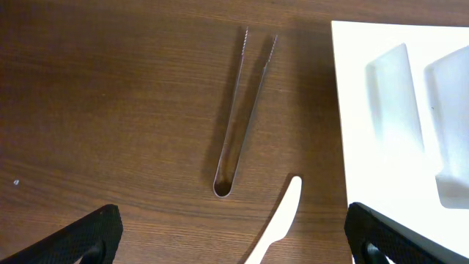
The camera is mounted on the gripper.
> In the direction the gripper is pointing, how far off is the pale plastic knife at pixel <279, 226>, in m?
0.127m
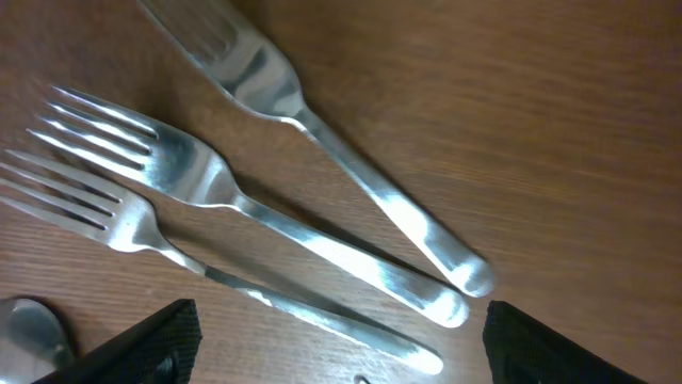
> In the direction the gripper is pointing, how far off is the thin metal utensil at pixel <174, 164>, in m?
0.061m
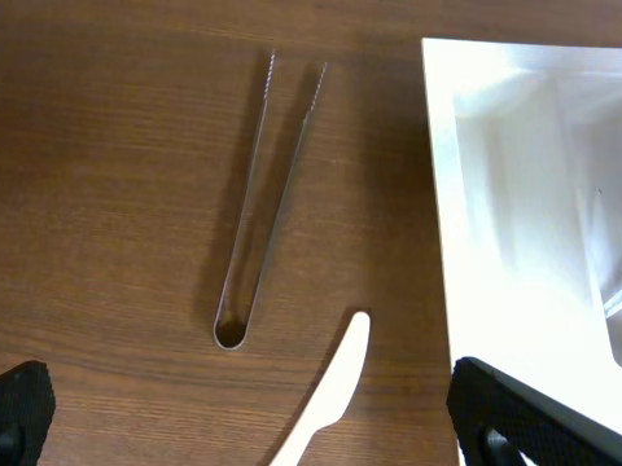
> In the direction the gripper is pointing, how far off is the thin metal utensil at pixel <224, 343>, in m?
0.151m
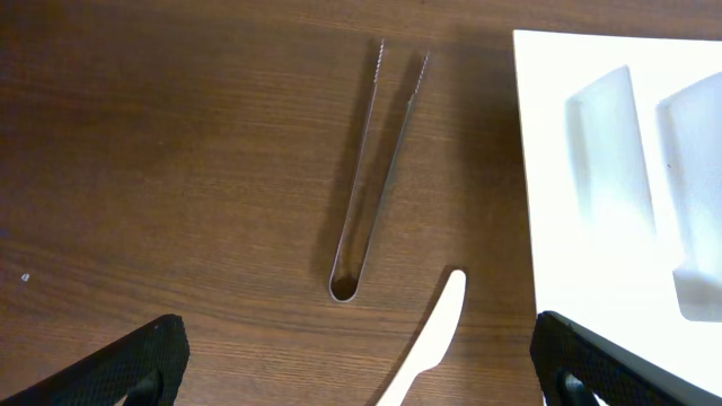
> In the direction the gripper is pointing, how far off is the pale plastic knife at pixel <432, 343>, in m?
0.128m
